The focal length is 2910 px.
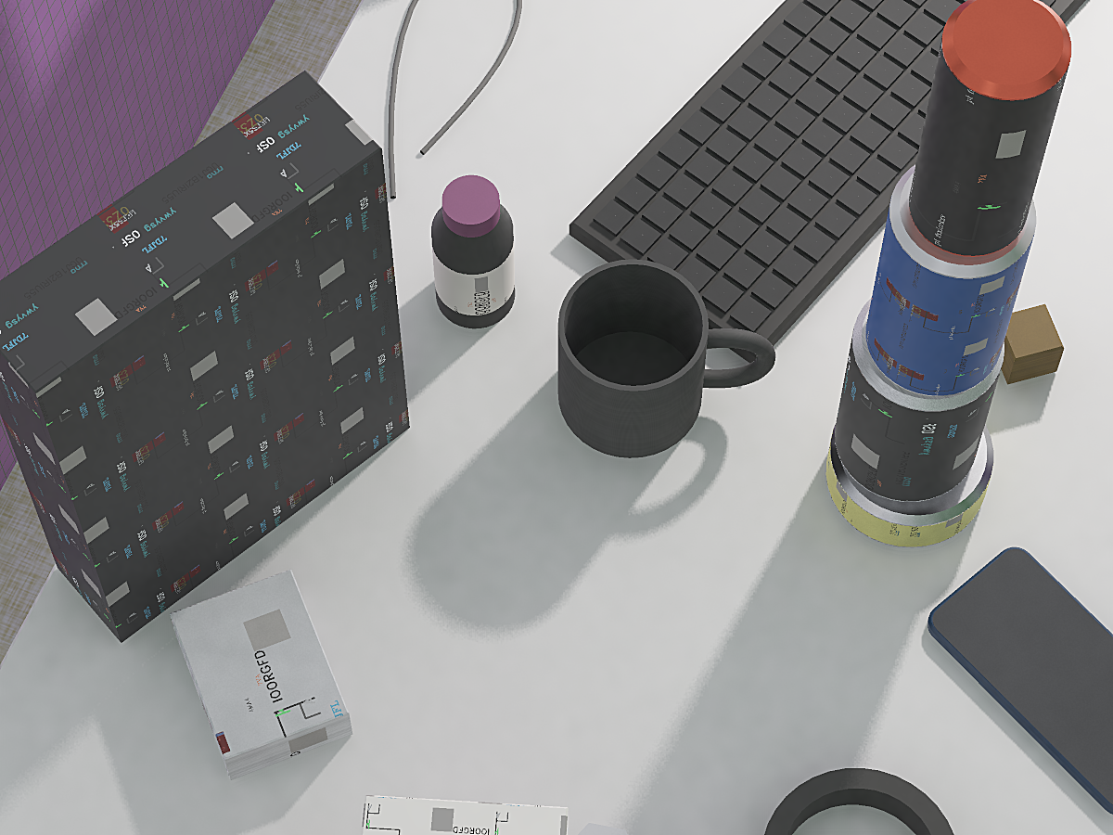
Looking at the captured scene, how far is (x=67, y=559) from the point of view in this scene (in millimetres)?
1471

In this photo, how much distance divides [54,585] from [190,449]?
0.165 meters

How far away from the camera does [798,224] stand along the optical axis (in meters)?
1.592

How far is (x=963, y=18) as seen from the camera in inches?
46.84

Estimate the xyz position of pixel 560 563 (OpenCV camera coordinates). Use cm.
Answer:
(0.2, 7.6, 151.8)

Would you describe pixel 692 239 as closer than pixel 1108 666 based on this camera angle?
No

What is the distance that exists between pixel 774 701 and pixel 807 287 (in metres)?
0.237

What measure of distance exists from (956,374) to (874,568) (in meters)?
0.174

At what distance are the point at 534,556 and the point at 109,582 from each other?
226 mm

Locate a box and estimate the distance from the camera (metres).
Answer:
[206,353], 1.333 metres

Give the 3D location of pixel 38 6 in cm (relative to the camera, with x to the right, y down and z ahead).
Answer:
(-37.5, -29.7, 210.5)

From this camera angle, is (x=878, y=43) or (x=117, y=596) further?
(x=878, y=43)

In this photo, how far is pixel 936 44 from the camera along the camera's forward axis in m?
1.646

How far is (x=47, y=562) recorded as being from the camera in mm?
2351

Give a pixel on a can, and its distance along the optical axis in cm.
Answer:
(988, 123), 119.4 cm

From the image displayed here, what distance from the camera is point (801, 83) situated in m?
1.634

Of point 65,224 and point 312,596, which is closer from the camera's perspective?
point 312,596

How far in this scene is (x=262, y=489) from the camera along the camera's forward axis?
1481 millimetres

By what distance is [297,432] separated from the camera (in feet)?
4.792
